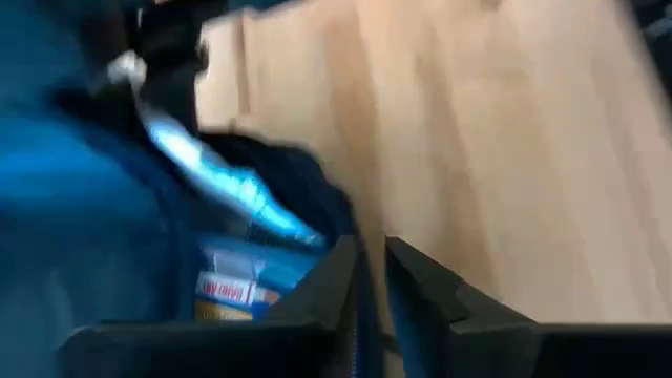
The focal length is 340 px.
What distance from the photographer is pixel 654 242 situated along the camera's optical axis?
17.0 centimetres

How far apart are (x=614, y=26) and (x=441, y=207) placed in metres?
0.138

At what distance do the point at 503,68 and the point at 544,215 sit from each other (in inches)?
3.53

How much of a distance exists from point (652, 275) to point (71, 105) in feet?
0.935

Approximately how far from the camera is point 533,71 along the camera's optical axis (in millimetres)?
197

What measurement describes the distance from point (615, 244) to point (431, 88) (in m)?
0.132

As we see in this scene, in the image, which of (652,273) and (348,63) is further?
(348,63)

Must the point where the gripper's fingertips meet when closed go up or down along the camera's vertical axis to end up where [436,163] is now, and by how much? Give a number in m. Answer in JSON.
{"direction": "up", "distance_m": 0.037}

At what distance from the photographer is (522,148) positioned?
19.3 centimetres

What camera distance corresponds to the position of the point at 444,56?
8.41 inches

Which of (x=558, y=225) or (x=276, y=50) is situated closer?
(x=558, y=225)

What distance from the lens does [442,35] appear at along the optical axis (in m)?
0.216

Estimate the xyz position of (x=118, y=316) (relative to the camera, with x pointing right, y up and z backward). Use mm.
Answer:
(-104, -59, -159)

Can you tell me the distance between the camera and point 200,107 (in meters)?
0.265

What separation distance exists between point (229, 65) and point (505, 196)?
21.7cm

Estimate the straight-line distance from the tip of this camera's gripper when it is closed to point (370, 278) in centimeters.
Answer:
10.3

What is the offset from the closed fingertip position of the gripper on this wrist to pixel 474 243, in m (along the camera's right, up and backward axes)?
(0.067, -0.010, -0.084)

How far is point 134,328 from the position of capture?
0.109 feet

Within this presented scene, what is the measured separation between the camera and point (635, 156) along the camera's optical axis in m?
0.176

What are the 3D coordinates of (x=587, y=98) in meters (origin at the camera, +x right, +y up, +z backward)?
(0.138, 0.052, -0.187)

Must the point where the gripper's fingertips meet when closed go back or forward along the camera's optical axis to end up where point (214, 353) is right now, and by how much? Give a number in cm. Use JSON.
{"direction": "back", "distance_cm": 7.6}

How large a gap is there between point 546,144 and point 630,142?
0.130 feet

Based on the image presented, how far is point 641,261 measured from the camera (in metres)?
0.171

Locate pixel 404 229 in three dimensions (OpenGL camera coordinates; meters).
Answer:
(0.040, -0.022, -0.206)
